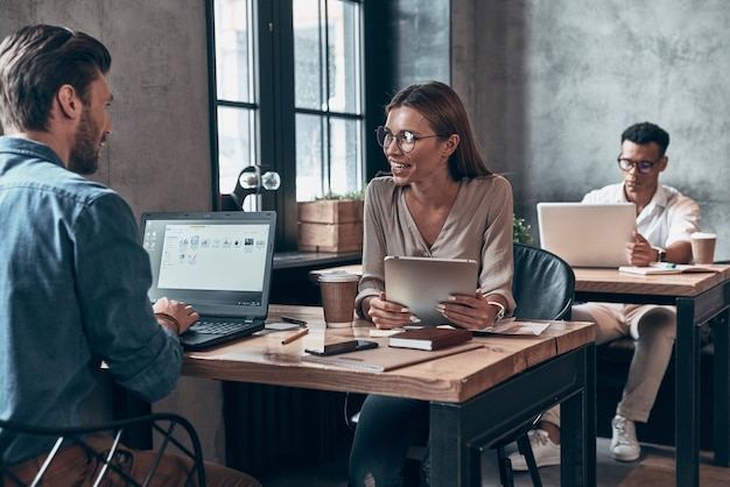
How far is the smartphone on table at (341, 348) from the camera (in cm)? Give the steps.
Edge pixels: (307, 353), (376, 342)
True size ~ 14.4 cm
Size in the image = sqrt((376 - 307)**2 + (353 - 342)**2) = 70 px
Focal length ~ 880 px
Depth = focal length * true size / size in the image = 880 * 14.4 / 70 = 181.0 cm
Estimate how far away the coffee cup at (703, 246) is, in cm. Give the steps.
Edge pixels: (703, 232), (703, 264)
True size ~ 12.8 cm
Size in the image = 264 - 232 = 32 px
Depth = focal length * true size / size in the image = 880 * 12.8 / 32 = 352.0 cm
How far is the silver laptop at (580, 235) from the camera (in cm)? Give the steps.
Edge pixels: (538, 231), (635, 231)
True size ~ 38.7 cm
Size in the image = 635 - 538 = 97 px
Depth = focal length * true size / size in the image = 880 * 38.7 / 97 = 351.1 cm
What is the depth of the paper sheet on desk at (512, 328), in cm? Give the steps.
Edge pixels: (475, 330), (542, 332)
True size ~ 15.6 cm
Size in the image = sqrt((542 - 475)**2 + (332 - 330)**2) = 67 px
Depth = focal length * true size / size in the image = 880 * 15.6 / 67 = 204.9 cm
